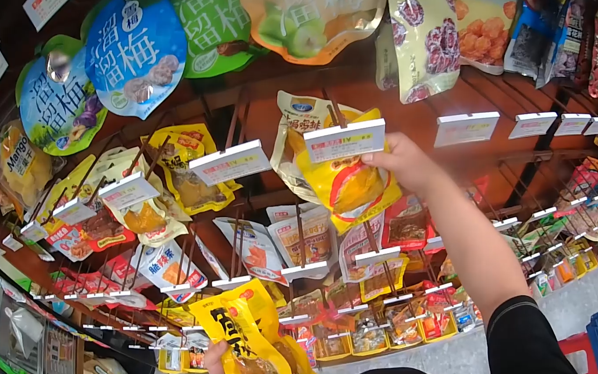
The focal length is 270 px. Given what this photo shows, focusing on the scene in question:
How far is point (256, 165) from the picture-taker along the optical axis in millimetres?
293

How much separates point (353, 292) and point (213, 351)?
24.54 inches

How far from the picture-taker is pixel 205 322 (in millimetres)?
385

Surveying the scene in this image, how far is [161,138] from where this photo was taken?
434 millimetres

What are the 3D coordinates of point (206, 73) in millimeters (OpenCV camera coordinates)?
(-117, -143, 303)

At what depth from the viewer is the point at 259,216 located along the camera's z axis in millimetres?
646

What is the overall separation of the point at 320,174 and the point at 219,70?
0.193m

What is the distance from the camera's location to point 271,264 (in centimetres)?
70.0

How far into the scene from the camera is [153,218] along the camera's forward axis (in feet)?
1.545

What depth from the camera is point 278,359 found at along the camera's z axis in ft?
0.972

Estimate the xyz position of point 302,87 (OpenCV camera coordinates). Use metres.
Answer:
(0.004, -0.171, 0.445)

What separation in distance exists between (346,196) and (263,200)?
276 mm

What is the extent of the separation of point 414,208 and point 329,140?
17.40 inches

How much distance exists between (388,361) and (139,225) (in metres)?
1.384

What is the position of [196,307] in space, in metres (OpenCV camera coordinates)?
(-0.171, 0.187, 0.384)

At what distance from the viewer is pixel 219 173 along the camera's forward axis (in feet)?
0.954

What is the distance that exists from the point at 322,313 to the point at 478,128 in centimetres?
80.6

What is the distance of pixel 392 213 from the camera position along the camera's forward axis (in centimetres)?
62.6
